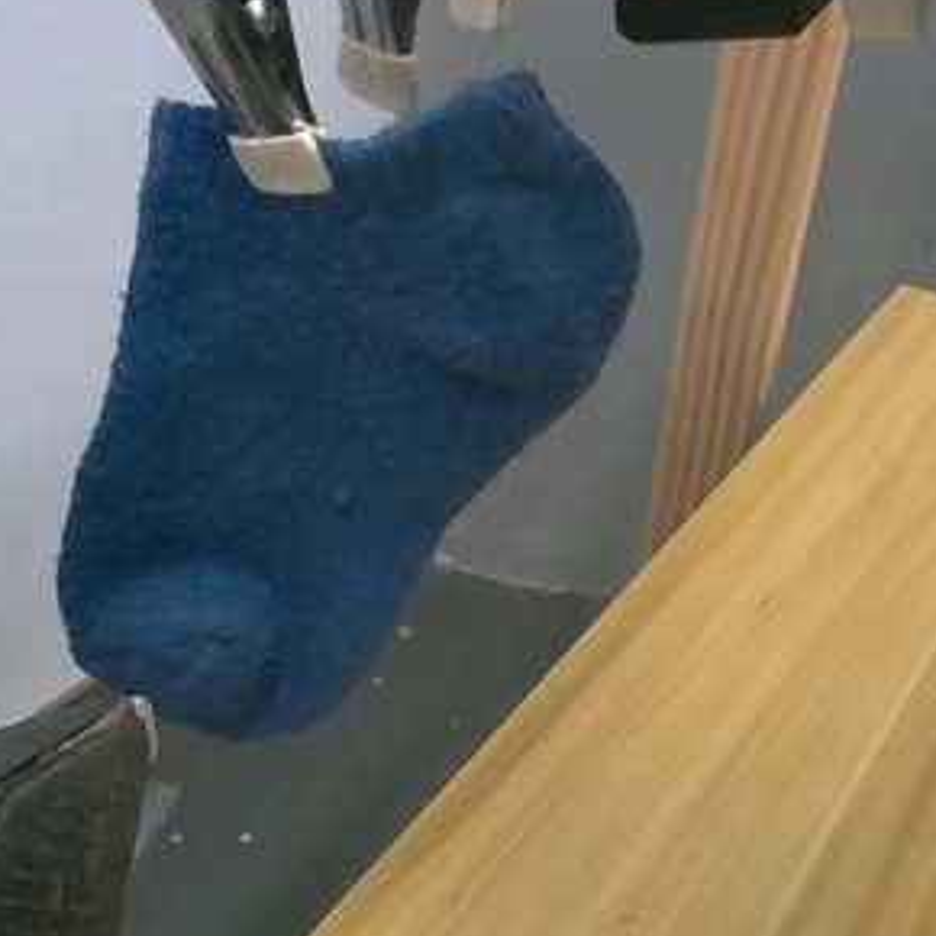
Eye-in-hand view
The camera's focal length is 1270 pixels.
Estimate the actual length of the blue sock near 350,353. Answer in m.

close to 0.131 meters

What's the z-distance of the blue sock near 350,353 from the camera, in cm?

Close to 24.6 centimeters.

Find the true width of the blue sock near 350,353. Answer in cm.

8.5 centimeters wide.

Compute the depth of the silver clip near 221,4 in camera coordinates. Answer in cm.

The camera is 17.7 centimeters from the silver clip near 221,4.

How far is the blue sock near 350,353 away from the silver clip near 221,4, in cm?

Just about 7.7 centimeters.

